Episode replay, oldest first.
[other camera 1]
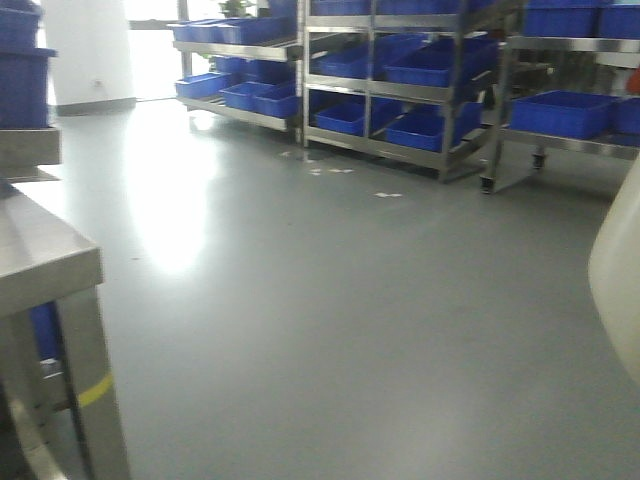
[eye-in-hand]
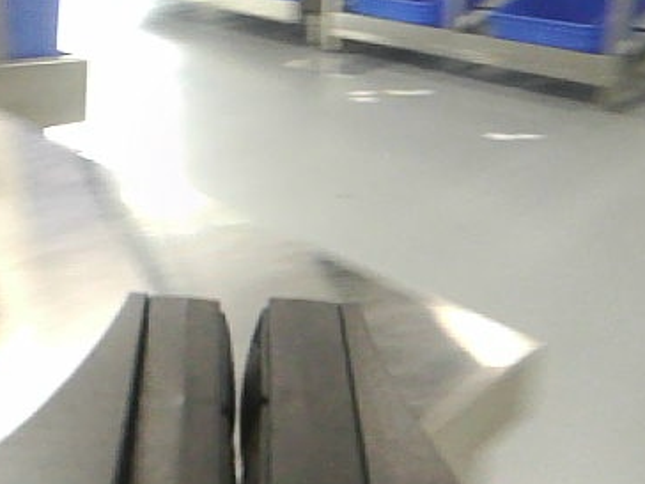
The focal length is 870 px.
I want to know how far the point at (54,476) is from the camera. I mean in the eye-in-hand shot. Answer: 78 millimetres
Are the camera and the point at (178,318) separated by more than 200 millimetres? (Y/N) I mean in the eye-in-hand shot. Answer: N
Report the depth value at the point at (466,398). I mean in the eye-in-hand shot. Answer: 415 millimetres
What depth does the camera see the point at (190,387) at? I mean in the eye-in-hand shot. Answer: 98 millimetres
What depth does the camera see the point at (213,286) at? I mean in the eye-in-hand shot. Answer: 482 millimetres
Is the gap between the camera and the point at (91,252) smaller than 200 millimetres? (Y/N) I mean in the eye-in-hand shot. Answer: N
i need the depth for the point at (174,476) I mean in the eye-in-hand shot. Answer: 83 millimetres
